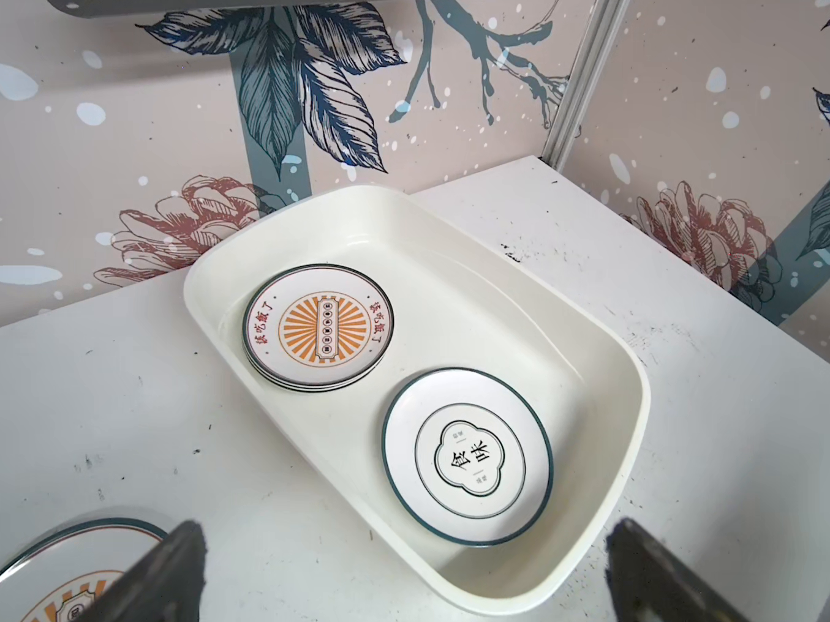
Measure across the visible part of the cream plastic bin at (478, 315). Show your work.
Real span: about 47.3 cm
Edges: (275, 213), (598, 535)
Span in the image = sqrt((598 - 275)^2 + (535 - 213)^2) = 456 px
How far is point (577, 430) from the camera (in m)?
0.477
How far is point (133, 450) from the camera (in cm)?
41.3
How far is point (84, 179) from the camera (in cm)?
46.4
